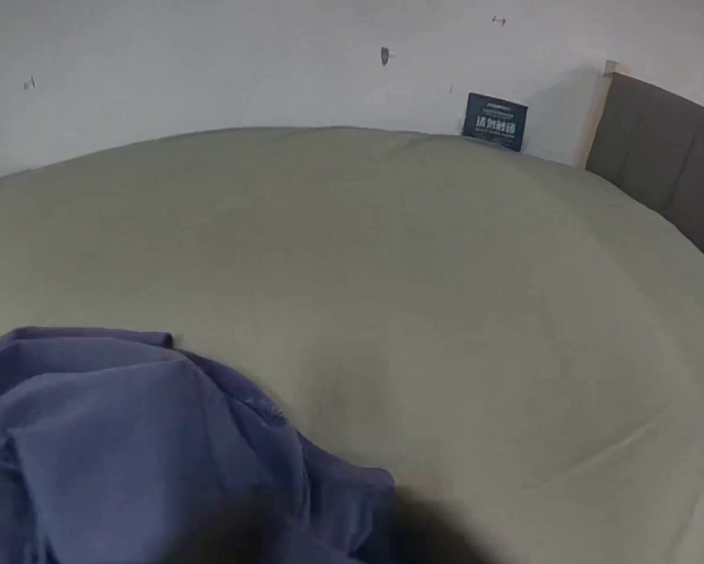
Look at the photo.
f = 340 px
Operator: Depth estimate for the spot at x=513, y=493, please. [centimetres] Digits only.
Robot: 12.4
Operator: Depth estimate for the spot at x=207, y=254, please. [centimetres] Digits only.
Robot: 23.1
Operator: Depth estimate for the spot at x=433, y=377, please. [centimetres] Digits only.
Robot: 16.8
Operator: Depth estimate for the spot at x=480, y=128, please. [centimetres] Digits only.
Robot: 65.5
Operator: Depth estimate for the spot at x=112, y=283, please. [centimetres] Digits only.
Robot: 20.8
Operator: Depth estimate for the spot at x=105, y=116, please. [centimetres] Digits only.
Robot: 69.9
